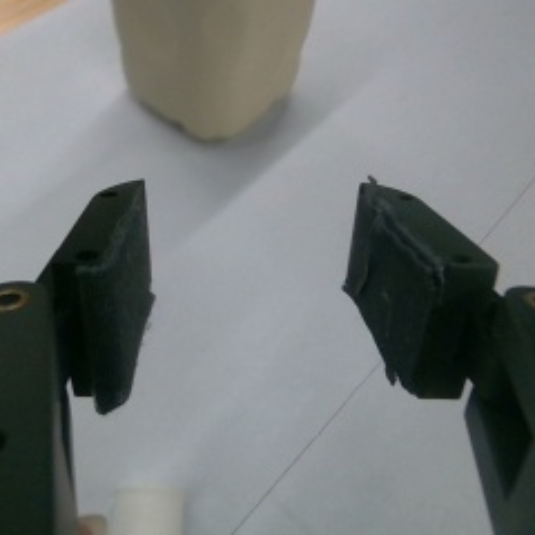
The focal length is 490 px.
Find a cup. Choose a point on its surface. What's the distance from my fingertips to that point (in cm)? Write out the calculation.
Where the fingertips would meet: at (239, 246), depth ≈ 10.8 cm
Cup: at (219, 56), depth ≈ 21.3 cm
Ahead = object depth - fingertip depth = 21.3 - 10.8 = 10.5 cm
Right of the fingertips ≈ -0.4 cm
Down from the fingertips ≈ -8.8 cm
Total distance = √(ahead² + right² + down²) = √(10.5² + (-0.4)² + (-8.8)²) = 13.7 cm
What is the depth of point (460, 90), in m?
0.298
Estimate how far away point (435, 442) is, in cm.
19.2
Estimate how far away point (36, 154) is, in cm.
25.9
